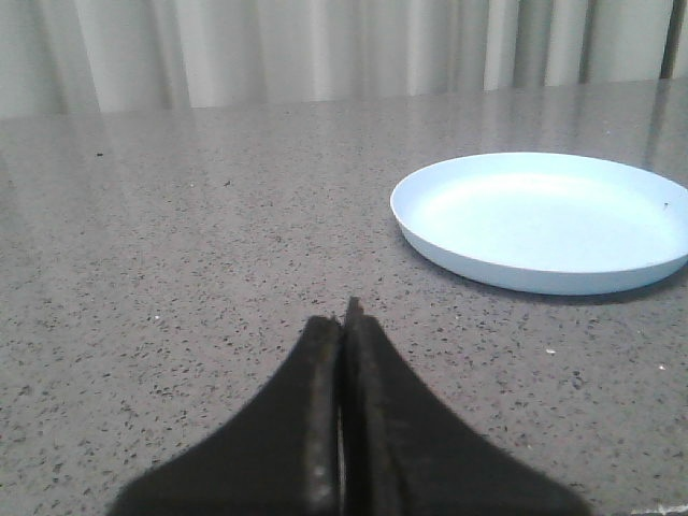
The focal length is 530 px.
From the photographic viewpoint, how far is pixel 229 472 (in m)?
0.061

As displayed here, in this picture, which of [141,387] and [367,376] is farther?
[141,387]

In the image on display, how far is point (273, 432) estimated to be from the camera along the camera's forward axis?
71mm

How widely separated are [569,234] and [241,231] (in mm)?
213

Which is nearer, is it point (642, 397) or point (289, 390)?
point (289, 390)

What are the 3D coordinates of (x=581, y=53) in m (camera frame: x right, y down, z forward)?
(0.324, -0.248, 0.729)

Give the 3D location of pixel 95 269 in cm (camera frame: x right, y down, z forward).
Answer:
(-15.3, 2.2, 32.6)

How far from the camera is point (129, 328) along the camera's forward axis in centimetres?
26.7

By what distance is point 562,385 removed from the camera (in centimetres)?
21.4

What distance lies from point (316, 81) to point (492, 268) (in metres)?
0.525

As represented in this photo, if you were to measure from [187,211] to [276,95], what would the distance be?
1.309 ft

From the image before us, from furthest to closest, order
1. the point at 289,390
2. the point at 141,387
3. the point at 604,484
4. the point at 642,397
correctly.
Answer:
the point at 141,387 → the point at 642,397 → the point at 604,484 → the point at 289,390

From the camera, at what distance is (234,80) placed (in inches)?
28.85

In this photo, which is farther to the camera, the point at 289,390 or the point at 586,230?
the point at 586,230

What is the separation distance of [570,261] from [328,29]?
510mm

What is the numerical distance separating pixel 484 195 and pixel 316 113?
12.93 inches

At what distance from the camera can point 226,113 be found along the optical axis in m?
0.694

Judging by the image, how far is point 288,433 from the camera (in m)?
0.071

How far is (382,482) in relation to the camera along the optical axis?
2.69 inches

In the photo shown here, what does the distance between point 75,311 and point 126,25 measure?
0.543 metres

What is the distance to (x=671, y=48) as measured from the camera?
28.64 inches

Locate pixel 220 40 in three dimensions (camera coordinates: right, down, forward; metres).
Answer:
(-0.165, -0.257, 0.704)

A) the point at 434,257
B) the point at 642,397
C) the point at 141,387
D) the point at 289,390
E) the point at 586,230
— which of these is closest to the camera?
the point at 289,390
